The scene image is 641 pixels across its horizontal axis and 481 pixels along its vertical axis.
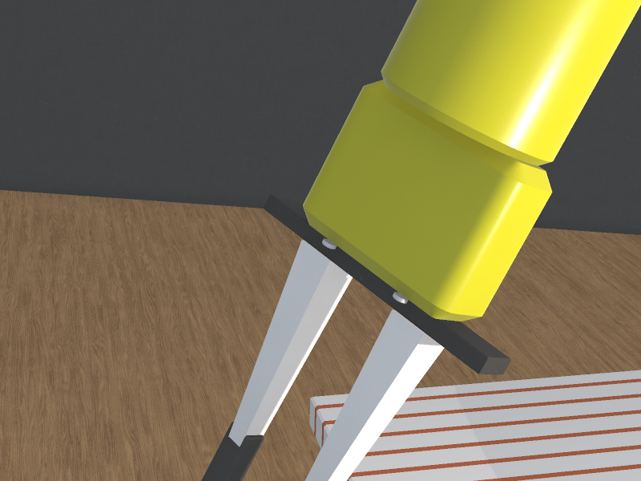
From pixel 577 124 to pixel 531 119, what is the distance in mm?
3788

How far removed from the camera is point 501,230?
34.9 cm

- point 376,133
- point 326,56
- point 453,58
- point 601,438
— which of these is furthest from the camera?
point 326,56

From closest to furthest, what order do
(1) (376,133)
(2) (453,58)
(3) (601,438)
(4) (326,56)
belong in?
(2) (453,58) → (1) (376,133) → (3) (601,438) → (4) (326,56)

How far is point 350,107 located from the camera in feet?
13.504

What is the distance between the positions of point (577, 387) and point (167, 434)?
1.755 meters

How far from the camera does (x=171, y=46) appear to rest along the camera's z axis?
4.137 meters

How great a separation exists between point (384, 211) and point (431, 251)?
0.022m

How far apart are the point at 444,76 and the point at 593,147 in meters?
3.818

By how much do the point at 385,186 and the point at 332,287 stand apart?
0.045m

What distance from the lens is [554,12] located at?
0.331 metres

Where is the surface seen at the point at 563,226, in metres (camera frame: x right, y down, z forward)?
(0.862, -0.050, 4.148)

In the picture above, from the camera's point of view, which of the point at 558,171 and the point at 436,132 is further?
the point at 558,171

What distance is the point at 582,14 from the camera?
1.093 feet

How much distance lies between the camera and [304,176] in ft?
13.863

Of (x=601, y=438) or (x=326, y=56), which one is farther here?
(x=326, y=56)

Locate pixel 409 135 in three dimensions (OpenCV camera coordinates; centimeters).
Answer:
(2.8, -3.3, 36.6)

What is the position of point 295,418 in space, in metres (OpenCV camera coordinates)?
(-0.060, 0.424, 2.781)

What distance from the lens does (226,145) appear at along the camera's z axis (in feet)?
13.873

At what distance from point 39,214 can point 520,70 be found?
396.4 cm

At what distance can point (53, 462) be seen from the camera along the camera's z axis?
2.566 m

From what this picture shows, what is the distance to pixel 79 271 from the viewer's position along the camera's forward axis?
11.964ft
